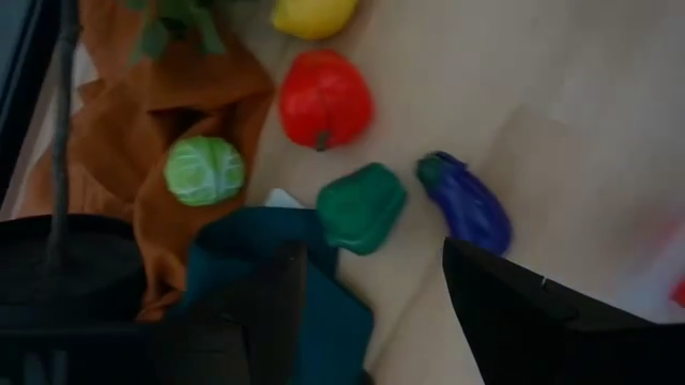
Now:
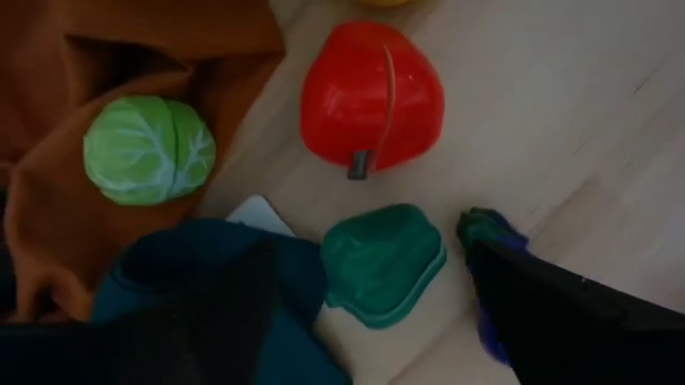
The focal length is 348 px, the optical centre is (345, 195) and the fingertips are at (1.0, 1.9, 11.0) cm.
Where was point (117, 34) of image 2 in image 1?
[172, 104]
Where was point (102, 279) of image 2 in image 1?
[189, 254]
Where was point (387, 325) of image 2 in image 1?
[374, 249]
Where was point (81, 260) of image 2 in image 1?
[174, 244]
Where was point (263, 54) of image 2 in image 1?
[261, 93]
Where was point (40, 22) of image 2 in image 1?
[137, 114]
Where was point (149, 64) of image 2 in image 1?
[195, 117]
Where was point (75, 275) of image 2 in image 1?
[173, 253]
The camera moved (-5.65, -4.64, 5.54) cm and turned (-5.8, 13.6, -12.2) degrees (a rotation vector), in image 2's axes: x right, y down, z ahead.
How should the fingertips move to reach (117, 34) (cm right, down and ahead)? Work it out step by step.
Match in image 1: (172, 104)
Lens distortion: small
With the camera's turn undone = (172, 104) rotated by (5.8, -13.6, 12.2) degrees = (77, -6)
Parallax in x = 77 - 117 = -40 px
Pixels from centre = 77 - 345 = -268 px
Depth = (focal length * move right - pixels from centre * move ahead) / parallax = (348 * (-5.65) - (-268) * 5.54) / (-40) = (-1966.2 - (-1484.72)) / (-40) = -481.48 / (-40) = 12.0 cm
Right of the camera = (x - centre x) * depth / focal length = (117 - 345) * 12.0 / 348 = -7.9 cm
Down from the camera = (y - centre y) * depth / focal length = (34 - 195) * 12.0 / 348 = -5.6 cm
Offset = (right, down, depth) - fingertips = (-7.9, -5.6, 12.0) - (1.0, 1.9, 11.0) = (-8.9, -7.5, 1.0) cm
Between the fingers? no
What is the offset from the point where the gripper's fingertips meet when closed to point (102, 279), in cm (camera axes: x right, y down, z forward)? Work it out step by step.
Match in image 1: (189, 254)
Lens distortion: small
With the camera's turn undone = (189, 254) rotated by (5.8, -13.6, 12.2) degrees = (71, 176)
Parallax in y = 176 - 279 = -103 px
Pixels from centre = 176 - 195 = -19 px
Depth = (focal length * move down - pixels from centre * move ahead) / parallax = (348 * (-4.64) - (-19) * 5.54) / (-103) = (-1614.72 - (-105.26)) / (-103) = -1509.46 / (-103) = 14.7 cm
Right of the camera = (x - centre x) * depth / focal length = (102 - 345) * 14.7 / 348 = -10.3 cm
Down from the camera = (y - centre y) * depth / focal length = (279 - 195) * 14.7 / 348 = 3.5 cm
Offset = (right, down, depth) - fingertips = (-10.3, 3.5, 14.7) - (1.0, 1.9, 11.0) = (-11.3, 1.6, 3.7) cm
Between the fingers? no
